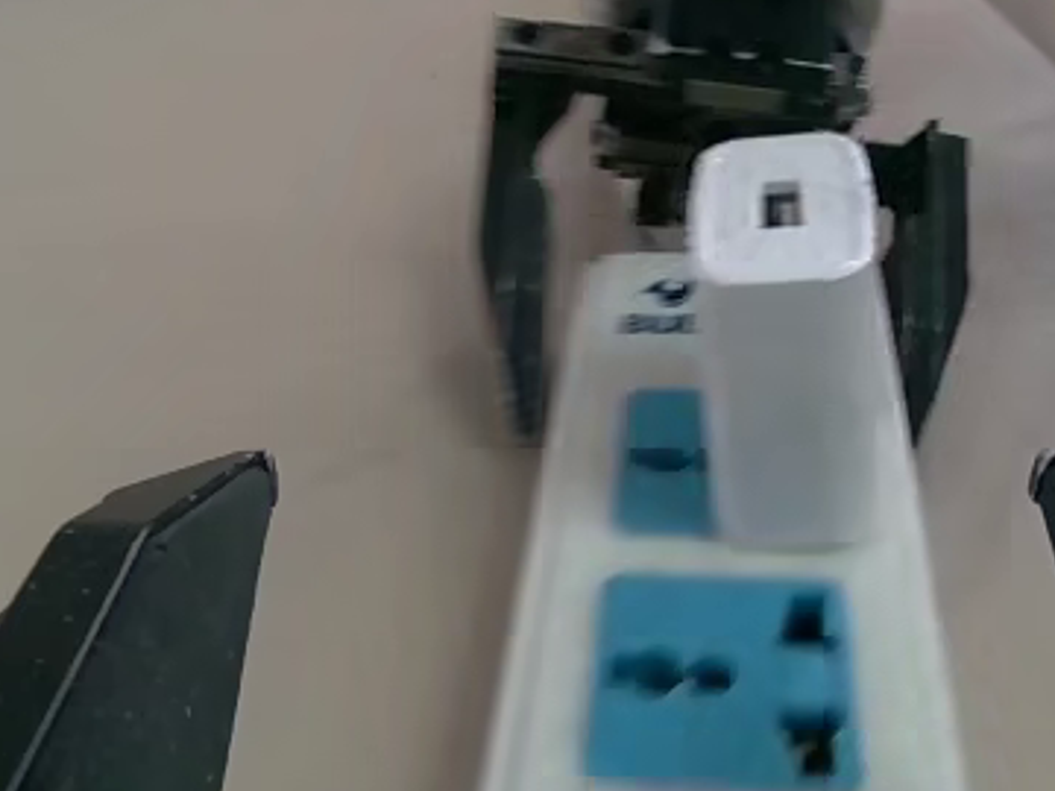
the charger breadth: 1 in
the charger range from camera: 6 in
